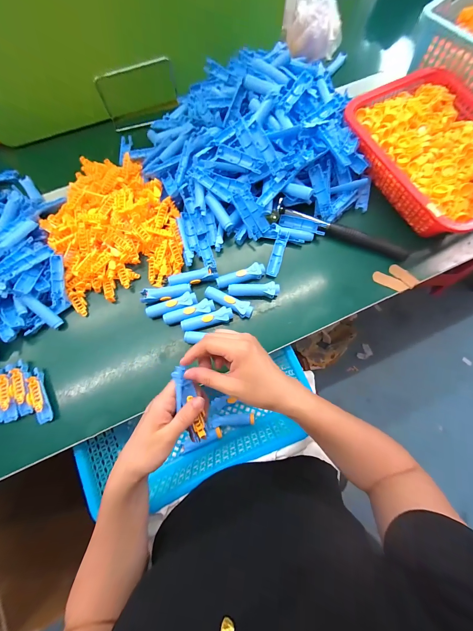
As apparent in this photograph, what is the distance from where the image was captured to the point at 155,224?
1.278 ft

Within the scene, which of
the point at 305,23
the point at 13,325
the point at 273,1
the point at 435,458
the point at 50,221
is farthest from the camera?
the point at 435,458

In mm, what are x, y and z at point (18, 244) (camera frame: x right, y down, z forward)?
(-336, -109, 367)

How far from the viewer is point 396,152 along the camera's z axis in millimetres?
395

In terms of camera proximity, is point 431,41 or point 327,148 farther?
point 431,41

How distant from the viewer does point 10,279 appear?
0.35m

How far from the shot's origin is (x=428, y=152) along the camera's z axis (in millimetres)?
384

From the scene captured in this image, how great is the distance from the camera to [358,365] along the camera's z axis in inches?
43.90

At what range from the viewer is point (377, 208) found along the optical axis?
46.0cm

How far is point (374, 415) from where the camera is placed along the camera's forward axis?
45.97 inches

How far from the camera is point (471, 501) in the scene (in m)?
1.49

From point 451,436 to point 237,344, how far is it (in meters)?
2.06

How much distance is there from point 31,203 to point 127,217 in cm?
19.6

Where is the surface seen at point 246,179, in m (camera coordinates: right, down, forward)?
(0.017, -0.221, 0.386)

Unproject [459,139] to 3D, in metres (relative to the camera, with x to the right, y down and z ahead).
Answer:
(0.370, -0.292, 0.395)

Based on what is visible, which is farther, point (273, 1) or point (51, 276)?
point (273, 1)

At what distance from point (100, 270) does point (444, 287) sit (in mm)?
1377

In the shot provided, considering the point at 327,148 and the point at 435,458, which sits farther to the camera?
the point at 435,458

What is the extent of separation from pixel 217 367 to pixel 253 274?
165 mm

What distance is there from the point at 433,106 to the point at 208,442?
0.70 metres

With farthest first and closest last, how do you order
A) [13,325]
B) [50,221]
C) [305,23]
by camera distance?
[305,23], [50,221], [13,325]

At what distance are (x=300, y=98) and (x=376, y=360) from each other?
111.8 cm

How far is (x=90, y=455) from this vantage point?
0.37 metres
